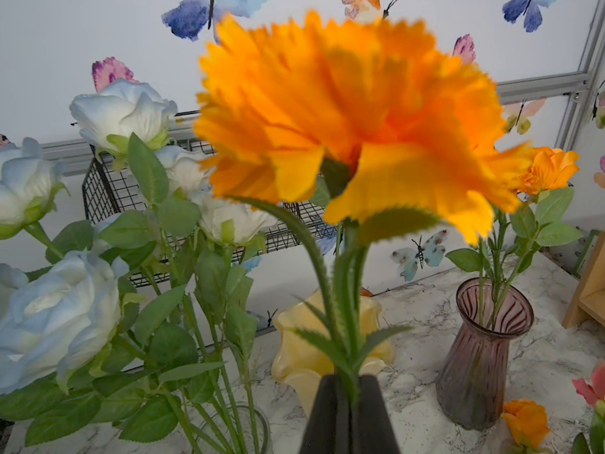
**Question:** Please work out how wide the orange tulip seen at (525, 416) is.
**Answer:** 6.1 cm

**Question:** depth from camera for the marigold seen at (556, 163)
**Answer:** 43.6 cm

